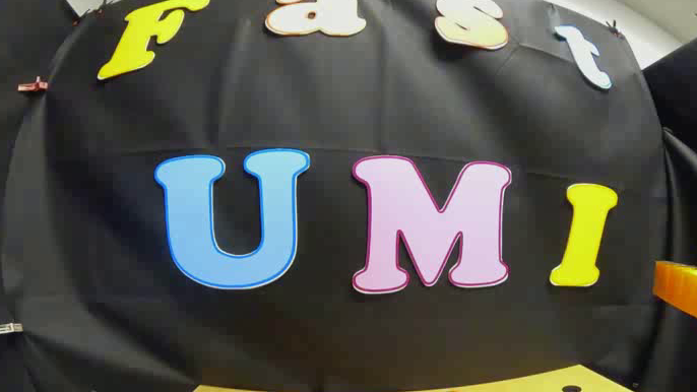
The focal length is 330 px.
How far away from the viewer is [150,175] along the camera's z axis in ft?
2.02

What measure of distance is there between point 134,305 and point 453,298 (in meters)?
0.74

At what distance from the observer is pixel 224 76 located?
65.1 centimetres

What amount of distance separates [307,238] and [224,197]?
193 mm

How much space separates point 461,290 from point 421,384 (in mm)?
296

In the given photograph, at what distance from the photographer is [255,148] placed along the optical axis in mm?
639

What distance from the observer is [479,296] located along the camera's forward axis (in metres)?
0.66

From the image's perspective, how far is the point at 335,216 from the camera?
2.113 ft

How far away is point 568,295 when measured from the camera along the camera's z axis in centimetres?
66.9

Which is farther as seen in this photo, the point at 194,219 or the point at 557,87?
the point at 557,87

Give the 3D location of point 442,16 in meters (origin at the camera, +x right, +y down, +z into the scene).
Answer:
(0.221, -0.531, 0.686)

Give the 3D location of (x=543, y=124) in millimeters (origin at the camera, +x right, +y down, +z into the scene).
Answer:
(459, -219, 673)

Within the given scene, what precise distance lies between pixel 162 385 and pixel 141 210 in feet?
1.70

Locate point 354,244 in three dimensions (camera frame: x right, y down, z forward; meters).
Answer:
(0.011, 0.109, 0.646)

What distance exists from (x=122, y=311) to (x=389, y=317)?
25.06 inches

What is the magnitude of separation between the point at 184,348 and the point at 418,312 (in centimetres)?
57.3

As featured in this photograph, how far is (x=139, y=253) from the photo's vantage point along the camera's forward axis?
2.005 feet

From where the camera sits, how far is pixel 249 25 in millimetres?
667

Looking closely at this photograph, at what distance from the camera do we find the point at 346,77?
2.207 ft
